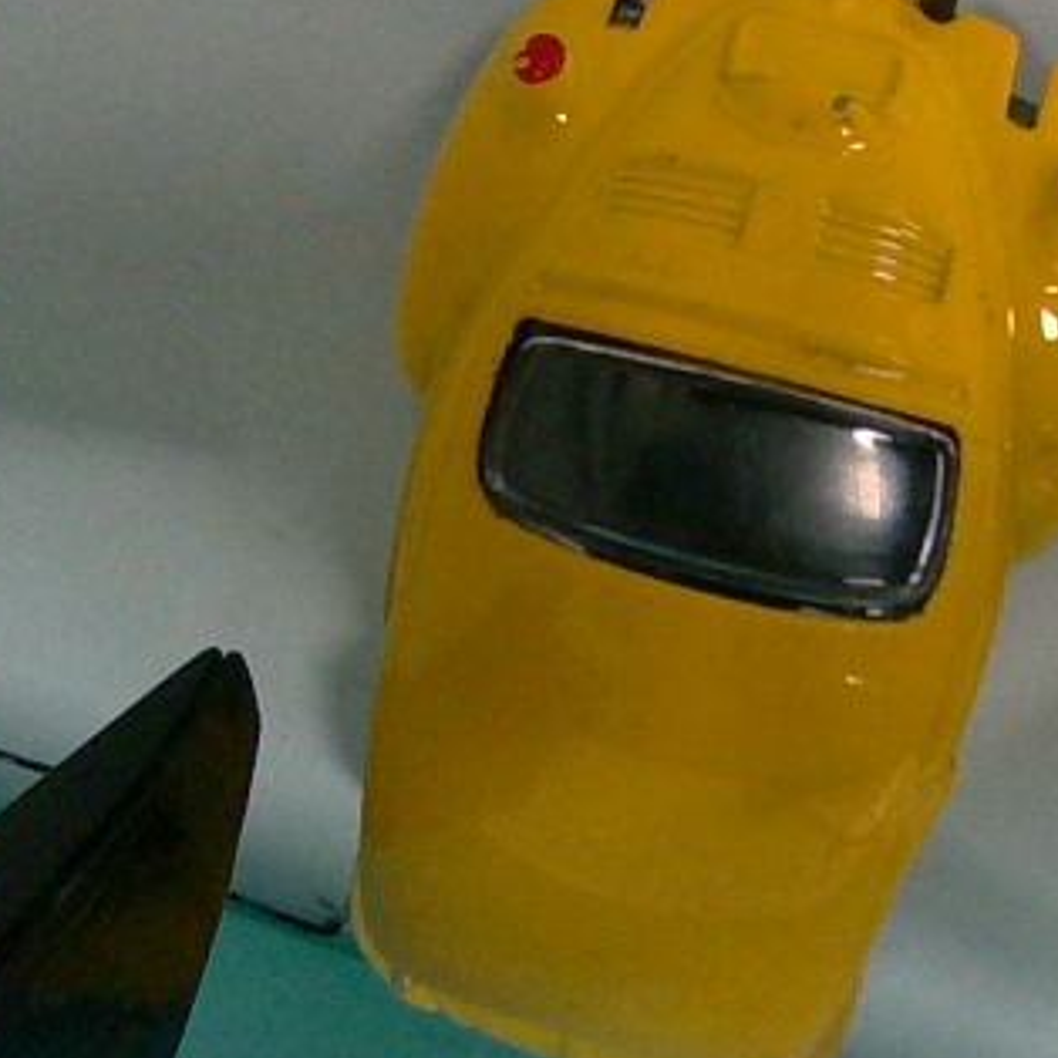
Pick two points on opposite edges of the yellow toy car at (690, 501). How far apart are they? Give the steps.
Actual span ≈ 3.5 cm
Endpoints: (419, 443), (1005, 569)
Apparent span = √((1005 − 419)² + (569 − 443)²) = 599 px
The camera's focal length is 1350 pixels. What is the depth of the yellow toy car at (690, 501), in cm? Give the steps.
Depth = focal length × actual span ÷ apparent span = 1350 × 3.5 ÷ 599 = 7.9 cm
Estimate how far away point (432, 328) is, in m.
0.086
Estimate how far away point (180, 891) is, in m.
0.083
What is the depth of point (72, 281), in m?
0.114
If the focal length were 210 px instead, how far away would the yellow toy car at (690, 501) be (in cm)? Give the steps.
Depth = focal length × actual span ÷ apparent span = 210 × 3.5 ÷ 599 = 1.2 cm
